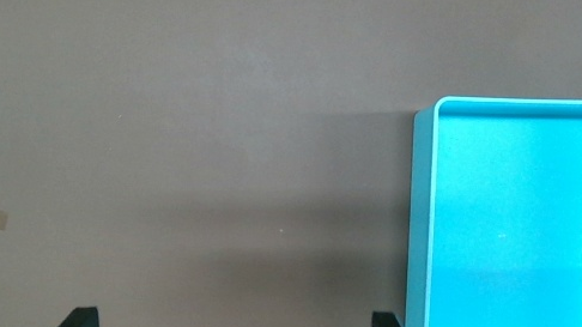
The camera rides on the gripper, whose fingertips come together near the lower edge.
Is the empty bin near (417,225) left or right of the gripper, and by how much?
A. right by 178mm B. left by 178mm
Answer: A. right by 178mm
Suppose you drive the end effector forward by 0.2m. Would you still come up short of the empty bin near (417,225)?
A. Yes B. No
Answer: A. Yes
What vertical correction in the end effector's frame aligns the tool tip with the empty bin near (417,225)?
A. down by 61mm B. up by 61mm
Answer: A. down by 61mm
